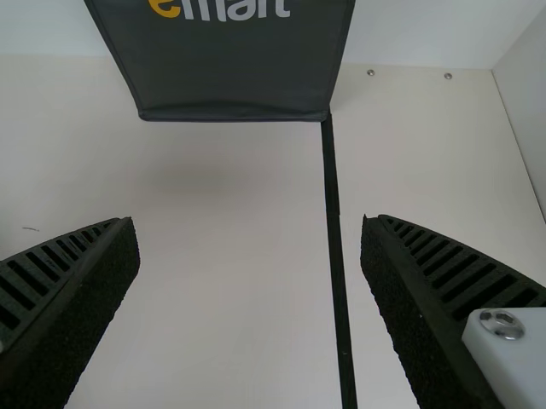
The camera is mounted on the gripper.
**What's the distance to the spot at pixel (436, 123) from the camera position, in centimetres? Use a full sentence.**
The depth of the spot at pixel (436, 123) is 54.8 centimetres.

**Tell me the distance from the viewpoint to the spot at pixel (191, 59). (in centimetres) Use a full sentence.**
In camera coordinates, the spot at pixel (191, 59) has a depth of 41.5 centimetres.

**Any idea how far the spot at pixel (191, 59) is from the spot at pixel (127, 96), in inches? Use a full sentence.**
Measured in 3D, the distance from the spot at pixel (191, 59) to the spot at pixel (127, 96) is 7.4 inches.

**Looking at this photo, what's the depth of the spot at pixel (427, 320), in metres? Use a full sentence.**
From the lens, the spot at pixel (427, 320) is about 0.071 metres away.

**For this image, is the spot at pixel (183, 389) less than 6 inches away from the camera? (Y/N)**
N

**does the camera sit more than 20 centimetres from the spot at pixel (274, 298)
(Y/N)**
Y

